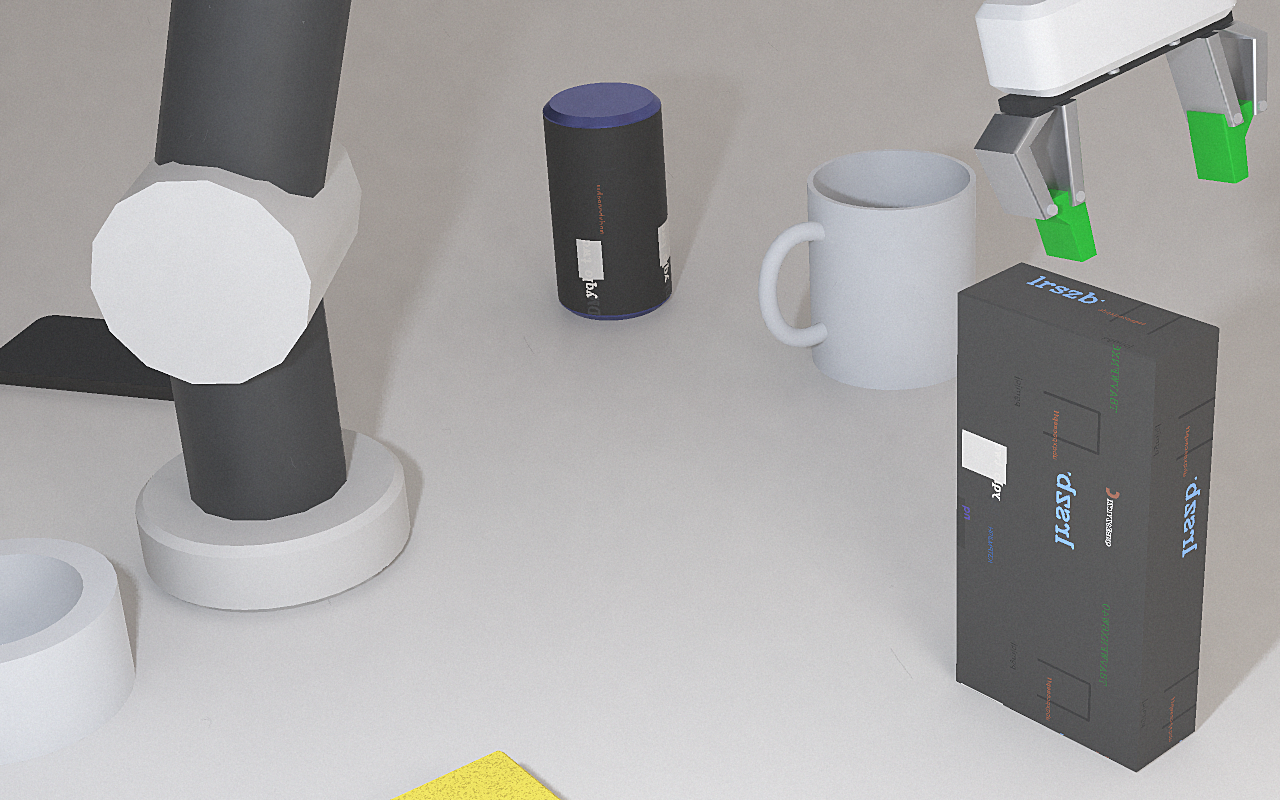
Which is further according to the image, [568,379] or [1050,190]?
[568,379]

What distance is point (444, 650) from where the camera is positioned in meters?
0.980

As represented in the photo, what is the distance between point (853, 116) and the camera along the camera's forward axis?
1.555 m

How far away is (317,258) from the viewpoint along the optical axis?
0.961 meters

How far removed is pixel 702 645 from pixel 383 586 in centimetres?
15.8

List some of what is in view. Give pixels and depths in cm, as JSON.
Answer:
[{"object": "can", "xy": [608, 200], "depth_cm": 123.9}]

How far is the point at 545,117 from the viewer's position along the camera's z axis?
1241 mm

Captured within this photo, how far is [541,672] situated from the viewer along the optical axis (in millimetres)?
960

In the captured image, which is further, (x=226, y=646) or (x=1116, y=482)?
(x=226, y=646)

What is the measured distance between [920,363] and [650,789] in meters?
0.366

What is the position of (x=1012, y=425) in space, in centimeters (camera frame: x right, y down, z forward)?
(14.2, 1.0, 85.6)

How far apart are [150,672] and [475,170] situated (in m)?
0.602

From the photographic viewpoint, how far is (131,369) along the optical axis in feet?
4.062

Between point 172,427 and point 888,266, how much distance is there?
386 millimetres

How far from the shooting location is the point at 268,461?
3.312 feet

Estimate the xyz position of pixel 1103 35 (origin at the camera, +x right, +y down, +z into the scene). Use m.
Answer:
(0.184, -0.145, 0.893)

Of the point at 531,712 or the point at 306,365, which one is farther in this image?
the point at 306,365

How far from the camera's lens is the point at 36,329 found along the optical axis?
1.294 metres
